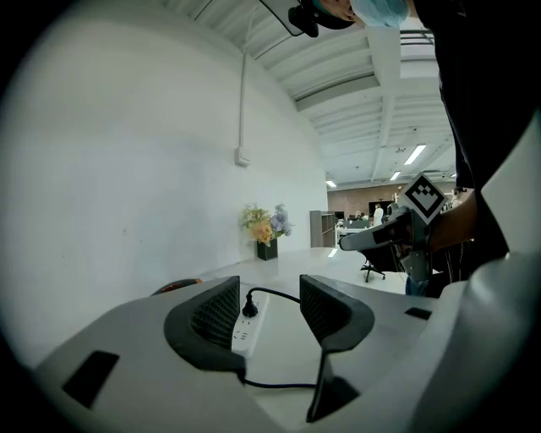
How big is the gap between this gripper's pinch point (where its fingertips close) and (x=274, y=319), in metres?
0.264

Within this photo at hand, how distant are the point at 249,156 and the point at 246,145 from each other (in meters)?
0.105

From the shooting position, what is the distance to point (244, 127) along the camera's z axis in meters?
0.738

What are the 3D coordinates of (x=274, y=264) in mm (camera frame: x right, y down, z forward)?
(16, 260, 649)

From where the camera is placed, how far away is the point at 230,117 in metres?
0.643

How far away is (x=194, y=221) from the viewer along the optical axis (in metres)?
0.498

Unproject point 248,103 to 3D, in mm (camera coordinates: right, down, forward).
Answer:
(-169, -842, 770)

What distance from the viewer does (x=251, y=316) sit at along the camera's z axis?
0.240 m

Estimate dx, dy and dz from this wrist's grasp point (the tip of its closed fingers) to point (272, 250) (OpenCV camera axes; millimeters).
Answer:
(-1, 153, 615)

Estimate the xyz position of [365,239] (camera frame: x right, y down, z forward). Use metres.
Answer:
(0.153, 0.040, 0.178)

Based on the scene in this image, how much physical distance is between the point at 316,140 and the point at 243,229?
237.7 centimetres

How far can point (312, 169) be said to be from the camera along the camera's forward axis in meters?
1.785

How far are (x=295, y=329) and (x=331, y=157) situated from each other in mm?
4417

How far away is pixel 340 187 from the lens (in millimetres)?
4710

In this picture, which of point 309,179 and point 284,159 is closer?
point 284,159

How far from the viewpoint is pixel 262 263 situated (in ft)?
2.181

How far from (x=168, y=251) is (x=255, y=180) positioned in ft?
2.040

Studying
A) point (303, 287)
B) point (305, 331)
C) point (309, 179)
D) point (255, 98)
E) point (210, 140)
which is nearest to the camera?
point (303, 287)

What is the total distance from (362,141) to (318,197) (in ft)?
7.989

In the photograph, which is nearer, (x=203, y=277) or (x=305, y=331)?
(x=305, y=331)

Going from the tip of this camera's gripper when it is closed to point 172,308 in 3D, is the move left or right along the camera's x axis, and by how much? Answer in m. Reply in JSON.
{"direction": "left", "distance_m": 0.058}

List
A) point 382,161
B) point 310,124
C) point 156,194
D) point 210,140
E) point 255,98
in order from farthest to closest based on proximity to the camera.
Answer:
point 382,161 > point 310,124 > point 255,98 > point 210,140 > point 156,194

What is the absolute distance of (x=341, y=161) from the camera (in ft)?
12.393

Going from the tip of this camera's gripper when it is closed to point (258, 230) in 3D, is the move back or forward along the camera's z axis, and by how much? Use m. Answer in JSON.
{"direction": "forward", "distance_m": 0.456}

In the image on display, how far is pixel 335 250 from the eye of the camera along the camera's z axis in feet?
2.761

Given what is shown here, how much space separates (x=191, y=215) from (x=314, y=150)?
86.45 inches

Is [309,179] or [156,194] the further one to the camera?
[309,179]
